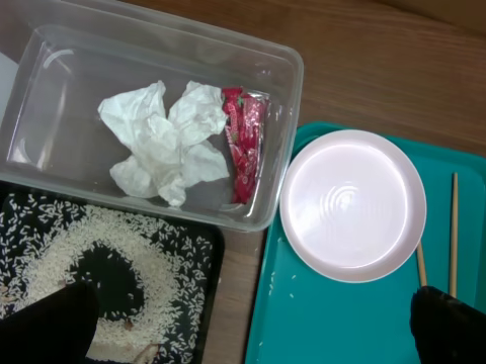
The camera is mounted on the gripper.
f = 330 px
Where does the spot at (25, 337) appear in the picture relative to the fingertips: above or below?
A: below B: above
A
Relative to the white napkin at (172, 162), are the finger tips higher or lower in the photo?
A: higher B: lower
B
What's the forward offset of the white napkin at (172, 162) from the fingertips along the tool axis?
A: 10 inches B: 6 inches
A
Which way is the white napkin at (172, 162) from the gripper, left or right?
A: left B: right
A
